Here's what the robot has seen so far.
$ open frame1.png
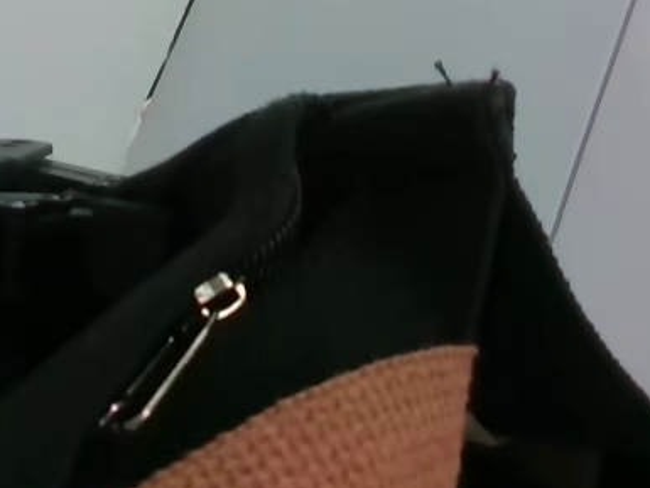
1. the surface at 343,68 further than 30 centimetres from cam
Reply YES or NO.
YES
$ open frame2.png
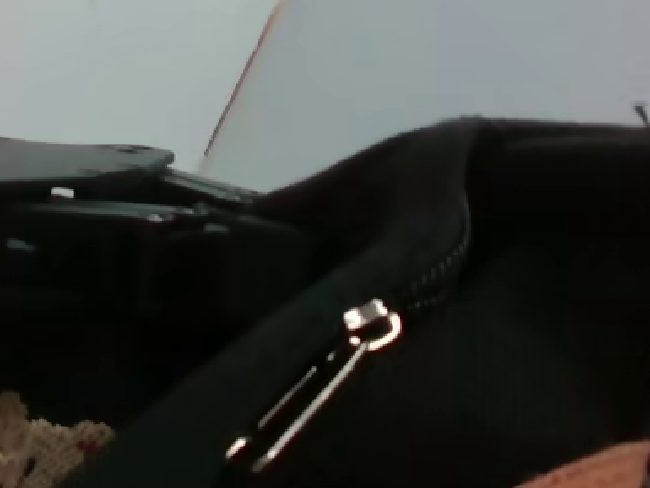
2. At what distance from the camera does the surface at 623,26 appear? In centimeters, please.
63 centimetres
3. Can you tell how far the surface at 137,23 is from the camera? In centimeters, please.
74 centimetres
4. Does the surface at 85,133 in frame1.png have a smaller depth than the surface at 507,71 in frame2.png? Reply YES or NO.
NO
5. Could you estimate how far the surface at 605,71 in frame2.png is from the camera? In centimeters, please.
63 centimetres
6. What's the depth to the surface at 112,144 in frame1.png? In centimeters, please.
79 centimetres
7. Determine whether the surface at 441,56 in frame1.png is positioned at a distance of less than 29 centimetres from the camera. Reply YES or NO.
NO
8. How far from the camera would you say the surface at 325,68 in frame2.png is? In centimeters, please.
73 centimetres
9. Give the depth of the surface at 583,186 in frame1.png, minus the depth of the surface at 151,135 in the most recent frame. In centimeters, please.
-17 centimetres
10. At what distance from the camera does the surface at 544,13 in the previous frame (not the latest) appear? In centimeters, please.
64 centimetres
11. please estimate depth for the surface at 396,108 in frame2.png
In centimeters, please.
69 centimetres
